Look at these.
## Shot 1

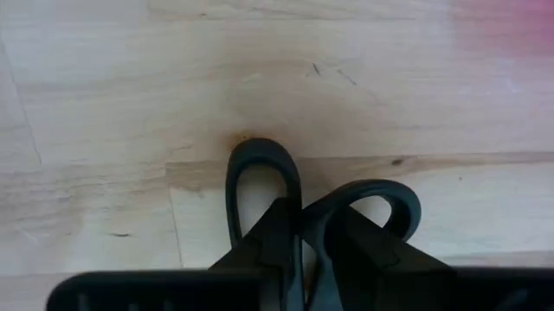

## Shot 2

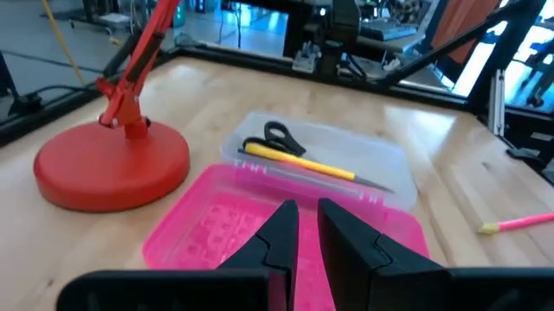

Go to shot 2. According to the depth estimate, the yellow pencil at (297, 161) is 334 mm from the camera.
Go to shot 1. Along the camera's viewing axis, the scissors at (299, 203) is 93 mm out.
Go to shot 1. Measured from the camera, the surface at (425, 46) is 82 mm away.
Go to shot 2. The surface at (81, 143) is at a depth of 294 mm.
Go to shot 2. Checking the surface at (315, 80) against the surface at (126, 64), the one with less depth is the surface at (126, 64).
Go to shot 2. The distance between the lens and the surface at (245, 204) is 288 mm.
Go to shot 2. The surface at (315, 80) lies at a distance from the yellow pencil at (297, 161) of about 397 mm.
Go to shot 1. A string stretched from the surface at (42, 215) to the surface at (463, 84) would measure 147 mm.
